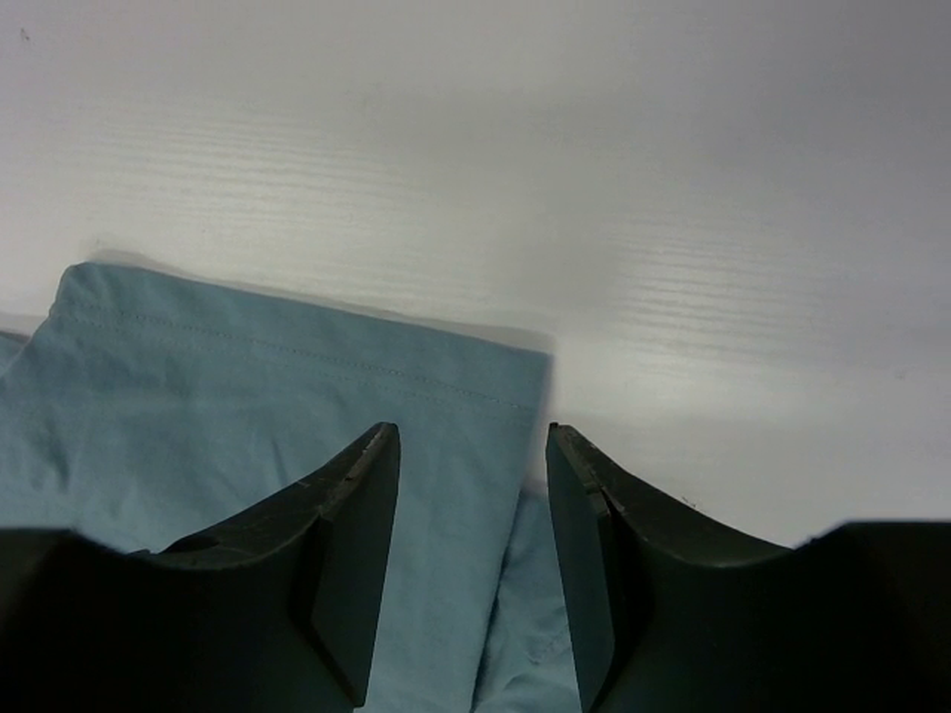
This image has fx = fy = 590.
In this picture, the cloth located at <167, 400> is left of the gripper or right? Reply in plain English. I'm going with left.
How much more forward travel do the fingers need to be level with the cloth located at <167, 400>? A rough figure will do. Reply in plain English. The cloth located at <167, 400> is 6 cm ahead.
